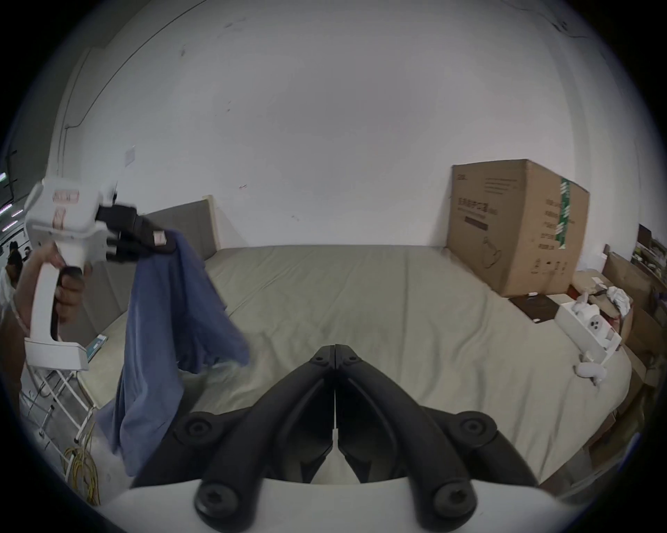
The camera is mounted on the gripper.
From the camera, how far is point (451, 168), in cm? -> I'd estimate 90.6 centimeters.
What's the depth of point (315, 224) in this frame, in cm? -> 112.3 centimeters from the camera.
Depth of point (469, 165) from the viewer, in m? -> Somewhere near 0.731 meters.
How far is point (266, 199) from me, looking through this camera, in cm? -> Approximately 108.8 centimeters.
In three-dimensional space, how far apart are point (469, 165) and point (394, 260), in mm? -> It comes to 622 millimeters.
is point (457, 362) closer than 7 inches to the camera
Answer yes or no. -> No.
